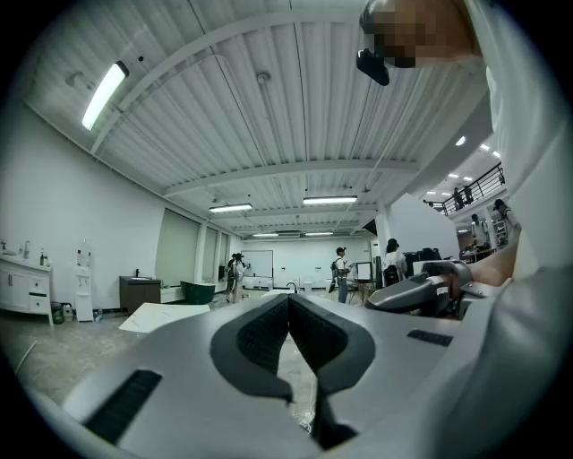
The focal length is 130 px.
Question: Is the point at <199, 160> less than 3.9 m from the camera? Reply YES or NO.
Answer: YES

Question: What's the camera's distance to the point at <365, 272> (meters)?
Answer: approximately 3.154 m

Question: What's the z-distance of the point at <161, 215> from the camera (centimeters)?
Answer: approximately 291.4 cm

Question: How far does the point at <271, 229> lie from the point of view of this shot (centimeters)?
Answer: approximately 543.3 cm

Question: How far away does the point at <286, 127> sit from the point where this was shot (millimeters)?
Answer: approximately 1612 mm

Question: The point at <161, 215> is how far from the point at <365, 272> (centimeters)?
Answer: approximately 570.7 cm

